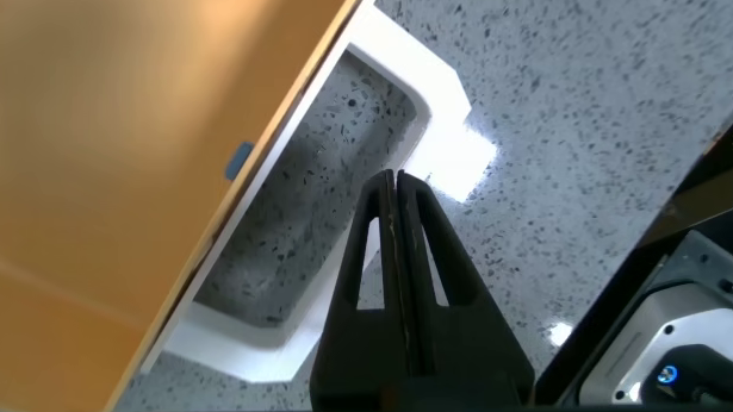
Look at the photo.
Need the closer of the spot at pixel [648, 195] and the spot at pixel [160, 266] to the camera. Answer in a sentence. Between the spot at pixel [648, 195] and the spot at pixel [160, 266], the one closer to the camera is the spot at pixel [160, 266].
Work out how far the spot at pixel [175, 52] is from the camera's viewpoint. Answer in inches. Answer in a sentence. From the viewpoint of this photo, the spot at pixel [175, 52] is 5.9 inches away.
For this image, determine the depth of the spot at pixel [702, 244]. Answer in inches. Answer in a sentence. From the lens, the spot at pixel [702, 244] is about 11.1 inches away.
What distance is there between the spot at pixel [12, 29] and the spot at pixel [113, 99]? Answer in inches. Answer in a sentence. The 3D distance between the spot at pixel [12, 29] and the spot at pixel [113, 99] comes to 1.5 inches.
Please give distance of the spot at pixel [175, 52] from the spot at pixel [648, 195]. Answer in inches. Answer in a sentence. The spot at pixel [175, 52] and the spot at pixel [648, 195] sit about 9.5 inches from each other.
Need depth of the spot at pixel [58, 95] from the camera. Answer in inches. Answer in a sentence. The spot at pixel [58, 95] sits 5.8 inches from the camera.
